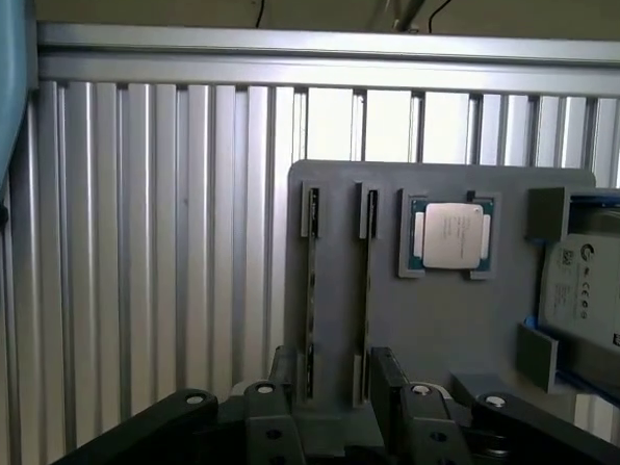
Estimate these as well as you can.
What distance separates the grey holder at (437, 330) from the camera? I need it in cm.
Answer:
roughly 28.1 cm
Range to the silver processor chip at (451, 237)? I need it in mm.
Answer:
roughly 264 mm
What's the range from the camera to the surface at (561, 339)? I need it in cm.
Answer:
roughly 25.3 cm
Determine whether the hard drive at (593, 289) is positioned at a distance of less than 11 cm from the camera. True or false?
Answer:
false
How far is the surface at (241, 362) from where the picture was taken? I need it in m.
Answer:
roughly 0.283 m
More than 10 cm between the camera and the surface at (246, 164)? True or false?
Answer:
true
